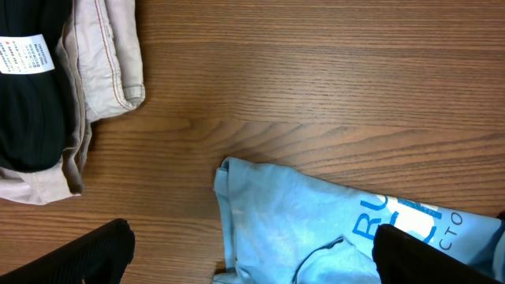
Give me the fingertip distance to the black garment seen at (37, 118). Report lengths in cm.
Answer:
I'd put it at 21.1 cm.
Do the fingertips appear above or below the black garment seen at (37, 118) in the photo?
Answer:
In the photo, the fingertips are below the black garment seen at (37, 118).
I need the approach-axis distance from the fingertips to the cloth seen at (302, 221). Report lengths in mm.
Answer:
It's 150 mm.
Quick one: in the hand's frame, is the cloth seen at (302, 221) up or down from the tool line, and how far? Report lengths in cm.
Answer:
Move the gripper 13.5 cm down.
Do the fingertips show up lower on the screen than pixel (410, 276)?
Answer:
No.
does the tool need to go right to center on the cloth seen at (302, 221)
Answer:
yes
